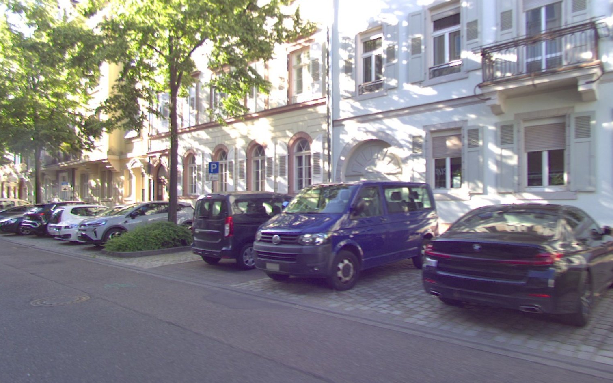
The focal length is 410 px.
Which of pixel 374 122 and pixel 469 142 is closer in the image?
pixel 469 142

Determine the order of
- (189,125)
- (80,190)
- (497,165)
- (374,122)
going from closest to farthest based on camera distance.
(497,165) < (374,122) < (189,125) < (80,190)

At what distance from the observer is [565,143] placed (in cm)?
1021

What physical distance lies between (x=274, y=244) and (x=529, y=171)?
7.67m

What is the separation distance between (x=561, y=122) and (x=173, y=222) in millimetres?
11774

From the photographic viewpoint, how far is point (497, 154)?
11100 millimetres

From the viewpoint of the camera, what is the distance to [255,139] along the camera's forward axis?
18002 millimetres

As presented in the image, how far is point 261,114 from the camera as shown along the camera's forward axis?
17.5 meters

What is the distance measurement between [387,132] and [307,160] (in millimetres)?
4094

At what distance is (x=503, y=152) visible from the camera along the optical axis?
1097cm

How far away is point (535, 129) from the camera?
10.7 metres

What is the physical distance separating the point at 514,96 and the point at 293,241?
793 cm

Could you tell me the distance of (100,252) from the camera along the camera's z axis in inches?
495

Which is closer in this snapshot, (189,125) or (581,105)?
(581,105)

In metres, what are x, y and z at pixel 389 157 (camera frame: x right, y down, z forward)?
(2.81, -1.14, 13.69)

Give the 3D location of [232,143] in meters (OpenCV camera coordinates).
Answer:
(-3.49, -2.21, 19.11)

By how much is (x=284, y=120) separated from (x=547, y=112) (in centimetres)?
970

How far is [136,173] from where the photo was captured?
1007 inches

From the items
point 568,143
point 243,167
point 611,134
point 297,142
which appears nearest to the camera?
point 611,134

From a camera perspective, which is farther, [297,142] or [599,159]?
[297,142]

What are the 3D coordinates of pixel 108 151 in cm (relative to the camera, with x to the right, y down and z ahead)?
(-1290, -256, 2664)

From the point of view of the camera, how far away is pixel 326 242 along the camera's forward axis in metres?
6.73

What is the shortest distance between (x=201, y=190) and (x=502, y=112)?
14541 mm
